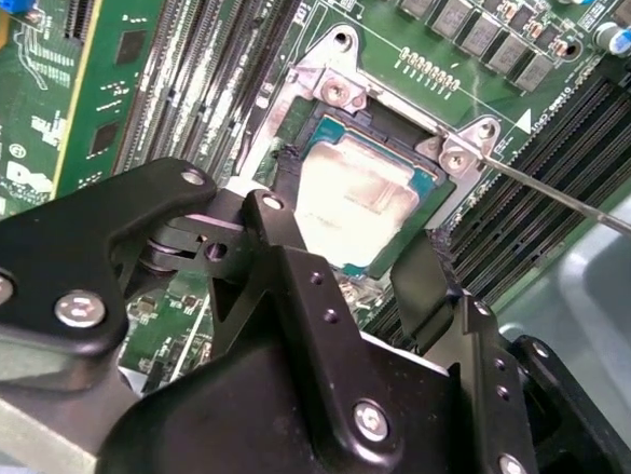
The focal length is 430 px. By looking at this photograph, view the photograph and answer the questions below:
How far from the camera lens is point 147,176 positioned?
0.095 m

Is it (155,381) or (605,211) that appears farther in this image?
(155,381)

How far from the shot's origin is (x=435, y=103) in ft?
0.453

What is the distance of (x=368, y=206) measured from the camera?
0.499ft

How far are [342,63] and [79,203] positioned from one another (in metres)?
0.087

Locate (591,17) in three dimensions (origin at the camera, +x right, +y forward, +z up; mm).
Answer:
(80, 122, 64)

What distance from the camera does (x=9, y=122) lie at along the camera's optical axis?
0.147m

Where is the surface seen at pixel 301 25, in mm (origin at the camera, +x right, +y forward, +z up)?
(-4, 125, 62)

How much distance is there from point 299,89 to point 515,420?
10.8cm

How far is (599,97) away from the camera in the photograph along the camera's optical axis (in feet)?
0.431

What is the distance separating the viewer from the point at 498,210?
0.159 meters

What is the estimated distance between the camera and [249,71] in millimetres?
133

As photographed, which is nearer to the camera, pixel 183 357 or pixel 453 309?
pixel 453 309

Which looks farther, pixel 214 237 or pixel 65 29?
pixel 65 29

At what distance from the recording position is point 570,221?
16.0 centimetres

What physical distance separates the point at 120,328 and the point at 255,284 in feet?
0.123

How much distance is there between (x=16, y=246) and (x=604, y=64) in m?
0.156
